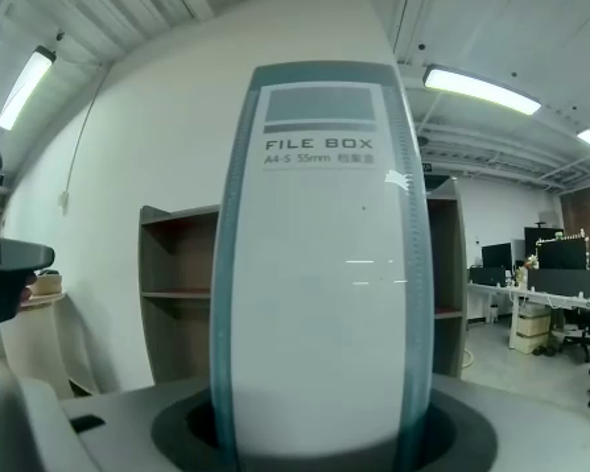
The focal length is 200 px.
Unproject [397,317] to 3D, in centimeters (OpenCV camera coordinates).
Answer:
(3.4, 2.6, 5.6)

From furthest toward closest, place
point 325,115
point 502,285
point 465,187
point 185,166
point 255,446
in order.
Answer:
point 465,187
point 502,285
point 185,166
point 325,115
point 255,446

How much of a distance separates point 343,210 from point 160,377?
755 millimetres

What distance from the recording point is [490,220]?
2.58 m

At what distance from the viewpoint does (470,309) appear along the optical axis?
244.1 centimetres

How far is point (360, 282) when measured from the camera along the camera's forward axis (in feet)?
0.20

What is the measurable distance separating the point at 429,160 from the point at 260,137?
3508 millimetres

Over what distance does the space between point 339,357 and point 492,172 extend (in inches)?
168.11

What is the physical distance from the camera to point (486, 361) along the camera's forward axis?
4.230 ft

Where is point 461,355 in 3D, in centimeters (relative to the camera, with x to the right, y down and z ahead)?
(39.1, 27.1, 31.8)

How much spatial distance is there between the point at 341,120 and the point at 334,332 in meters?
0.09

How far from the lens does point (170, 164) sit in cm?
72.5

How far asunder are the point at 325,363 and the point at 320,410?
18 millimetres

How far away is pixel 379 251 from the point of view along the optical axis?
63 mm

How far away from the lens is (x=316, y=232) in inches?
2.70

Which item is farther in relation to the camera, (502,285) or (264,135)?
(502,285)

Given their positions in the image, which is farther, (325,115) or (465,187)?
(465,187)

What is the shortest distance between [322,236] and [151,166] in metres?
0.96

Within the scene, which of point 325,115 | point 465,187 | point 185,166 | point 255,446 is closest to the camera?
point 255,446

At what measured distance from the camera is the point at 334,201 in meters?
0.07

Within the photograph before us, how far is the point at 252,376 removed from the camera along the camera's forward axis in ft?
0.19

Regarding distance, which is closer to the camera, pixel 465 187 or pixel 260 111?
pixel 260 111

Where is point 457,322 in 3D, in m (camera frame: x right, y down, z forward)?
(0.383, 0.194, 0.349)
